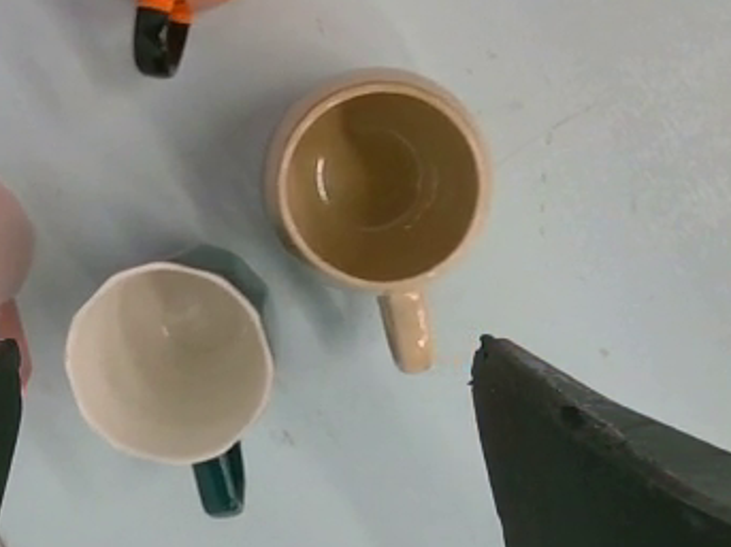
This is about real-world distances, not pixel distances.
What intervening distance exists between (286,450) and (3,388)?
0.324 metres

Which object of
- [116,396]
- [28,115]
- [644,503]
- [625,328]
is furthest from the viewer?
[625,328]

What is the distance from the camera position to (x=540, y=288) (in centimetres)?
44.1

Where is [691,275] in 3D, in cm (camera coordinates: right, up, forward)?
(16.3, -0.1, 44.4)

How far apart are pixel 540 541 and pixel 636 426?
0.025 meters

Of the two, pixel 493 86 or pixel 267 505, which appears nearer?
pixel 493 86

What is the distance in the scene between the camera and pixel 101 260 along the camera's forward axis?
428mm

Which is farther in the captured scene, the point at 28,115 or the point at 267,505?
the point at 267,505

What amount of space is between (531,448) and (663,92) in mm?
349

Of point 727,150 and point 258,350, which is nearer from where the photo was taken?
point 258,350

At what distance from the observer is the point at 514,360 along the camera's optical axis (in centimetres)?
13.3

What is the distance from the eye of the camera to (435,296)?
439 mm

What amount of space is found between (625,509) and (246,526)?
15.31 inches

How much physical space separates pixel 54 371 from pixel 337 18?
0.784 feet

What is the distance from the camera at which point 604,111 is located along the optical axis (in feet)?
1.408

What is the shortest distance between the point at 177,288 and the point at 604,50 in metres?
0.242

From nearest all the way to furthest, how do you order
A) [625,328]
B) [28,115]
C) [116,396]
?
[116,396] < [28,115] < [625,328]

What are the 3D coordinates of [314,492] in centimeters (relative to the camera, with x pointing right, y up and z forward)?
(-2.8, -11.9, 45.2)

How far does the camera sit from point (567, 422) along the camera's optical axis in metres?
0.109

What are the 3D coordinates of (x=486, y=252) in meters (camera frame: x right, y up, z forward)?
(0.061, 0.011, 0.437)

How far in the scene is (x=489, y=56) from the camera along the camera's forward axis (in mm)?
422

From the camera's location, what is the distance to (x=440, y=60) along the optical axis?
0.421m

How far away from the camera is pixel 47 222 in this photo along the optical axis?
423mm
